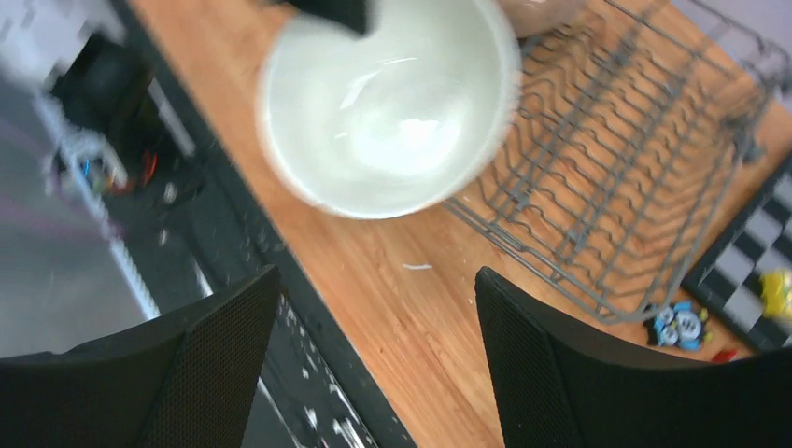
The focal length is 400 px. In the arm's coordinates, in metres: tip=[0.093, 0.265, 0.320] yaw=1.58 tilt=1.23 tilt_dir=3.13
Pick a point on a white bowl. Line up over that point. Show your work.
White bowl: at (386, 106)
Spot straight below the gripper: (366, 338)
Offset right in the image ≈ 0.007 m
Offset up in the image ≈ 0.148 m
Image right, in the arm's axes = (cos(yaw), sin(yaw)) = (cos(1.58), sin(1.58)) = (-0.009, 1.000)
Image up, in the arm's axes = (-sin(yaw), cos(yaw)) = (-1.000, -0.009)
Move = offset right × image right + offset up × image up = 0.007 × (-0.009, 1.000) + 0.148 × (-1.000, -0.009) = (-0.148, 0.006) m
Goal = tip + move = (0.093, 0.265) + (-0.148, 0.006) = (-0.055, 0.271) m
Length of the move = √((-0.148)² + 0.006²) = 0.148 m
Already lined up (within 0.02 m)? 0.148 ≥ 0.02, so no
